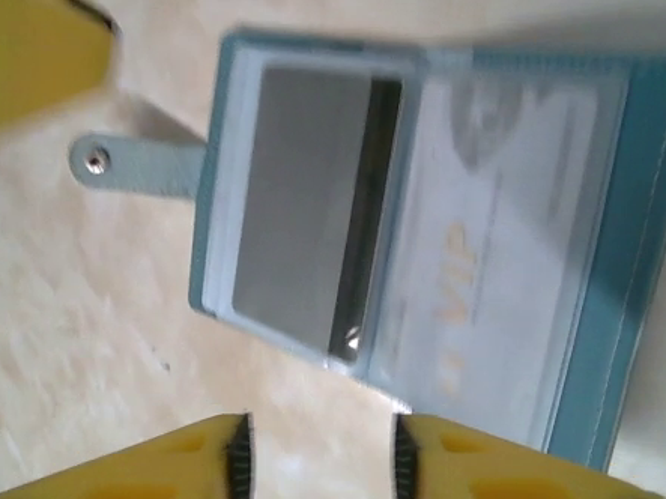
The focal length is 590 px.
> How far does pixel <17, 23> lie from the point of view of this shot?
Approximately 111 millimeters.
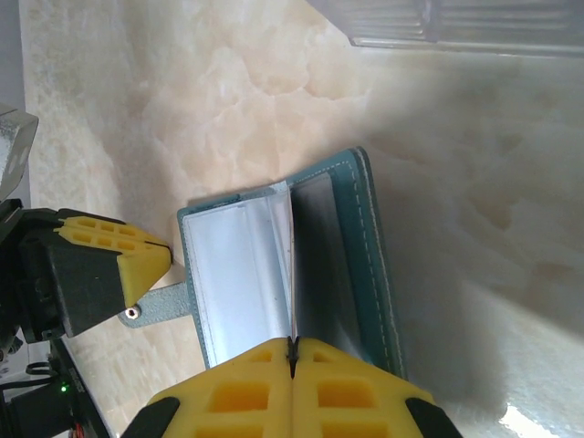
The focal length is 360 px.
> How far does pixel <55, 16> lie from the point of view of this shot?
Approximately 341 millimeters.
